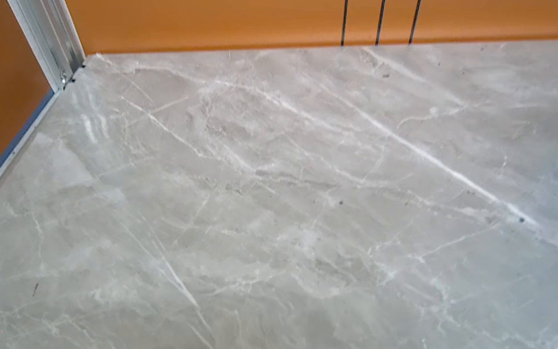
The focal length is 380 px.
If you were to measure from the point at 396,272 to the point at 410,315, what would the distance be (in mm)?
25

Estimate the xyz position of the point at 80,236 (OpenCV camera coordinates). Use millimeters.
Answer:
(-142, 42, 258)

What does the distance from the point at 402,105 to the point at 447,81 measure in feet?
0.18

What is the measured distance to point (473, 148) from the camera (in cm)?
30.3

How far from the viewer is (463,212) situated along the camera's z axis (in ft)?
0.86

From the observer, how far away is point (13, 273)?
9.38 inches

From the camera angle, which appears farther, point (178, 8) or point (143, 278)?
point (178, 8)

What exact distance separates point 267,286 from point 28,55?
1.251ft

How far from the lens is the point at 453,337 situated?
0.677 feet

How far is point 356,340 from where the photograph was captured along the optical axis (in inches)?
8.08

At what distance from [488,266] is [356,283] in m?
0.08

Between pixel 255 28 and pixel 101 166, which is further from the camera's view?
pixel 255 28

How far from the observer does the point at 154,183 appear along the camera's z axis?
29.0cm

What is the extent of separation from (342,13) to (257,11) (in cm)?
9.3

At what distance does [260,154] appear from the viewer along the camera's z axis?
1.012ft

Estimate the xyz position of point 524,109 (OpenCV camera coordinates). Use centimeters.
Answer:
(19.5, -4.7, 33.2)

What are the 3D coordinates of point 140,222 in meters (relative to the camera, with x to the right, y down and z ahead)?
(-0.100, 0.033, 0.265)

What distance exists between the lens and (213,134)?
1.074 feet

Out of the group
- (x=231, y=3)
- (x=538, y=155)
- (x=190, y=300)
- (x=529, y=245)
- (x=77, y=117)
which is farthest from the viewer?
(x=231, y=3)

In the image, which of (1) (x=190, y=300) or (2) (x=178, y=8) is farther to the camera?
(2) (x=178, y=8)

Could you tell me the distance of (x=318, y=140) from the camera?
31.7cm

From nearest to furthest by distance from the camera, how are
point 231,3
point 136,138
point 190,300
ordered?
point 190,300 < point 136,138 < point 231,3

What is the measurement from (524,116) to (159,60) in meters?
0.35
